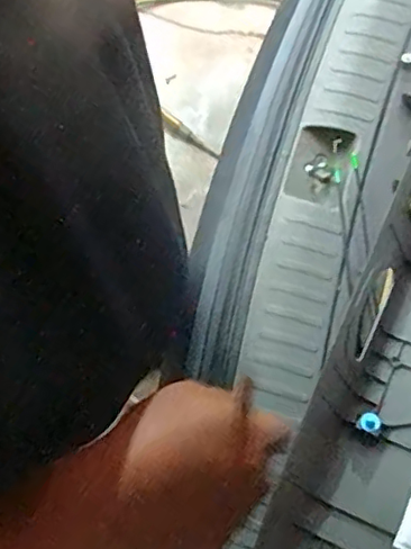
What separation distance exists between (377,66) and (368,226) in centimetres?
24.4

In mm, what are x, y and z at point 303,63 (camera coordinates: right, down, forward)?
(144, -308, 952)

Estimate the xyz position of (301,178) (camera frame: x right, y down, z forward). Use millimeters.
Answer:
(139, -139, 938)

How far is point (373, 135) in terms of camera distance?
3.008 ft

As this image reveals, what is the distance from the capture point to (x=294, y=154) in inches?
37.02

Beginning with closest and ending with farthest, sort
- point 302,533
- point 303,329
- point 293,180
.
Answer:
point 302,533, point 303,329, point 293,180

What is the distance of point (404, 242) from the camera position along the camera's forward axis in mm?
678

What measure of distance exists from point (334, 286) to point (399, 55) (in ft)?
1.167

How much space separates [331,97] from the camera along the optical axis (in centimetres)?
92.7

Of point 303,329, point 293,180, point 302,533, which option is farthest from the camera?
point 293,180

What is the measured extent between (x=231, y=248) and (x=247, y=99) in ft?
0.856

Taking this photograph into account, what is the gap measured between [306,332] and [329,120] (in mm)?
307

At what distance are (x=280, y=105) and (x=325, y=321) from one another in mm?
326

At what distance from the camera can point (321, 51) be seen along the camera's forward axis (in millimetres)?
946

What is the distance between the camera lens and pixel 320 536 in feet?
1.997

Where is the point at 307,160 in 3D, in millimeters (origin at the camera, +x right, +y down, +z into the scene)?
(148, -165, 942)

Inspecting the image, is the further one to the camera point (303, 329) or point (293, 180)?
point (293, 180)

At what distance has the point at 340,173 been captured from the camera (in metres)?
0.906

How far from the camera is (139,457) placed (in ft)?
1.179

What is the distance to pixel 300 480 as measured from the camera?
630mm

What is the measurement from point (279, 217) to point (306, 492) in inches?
15.79

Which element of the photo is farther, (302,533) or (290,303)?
(290,303)
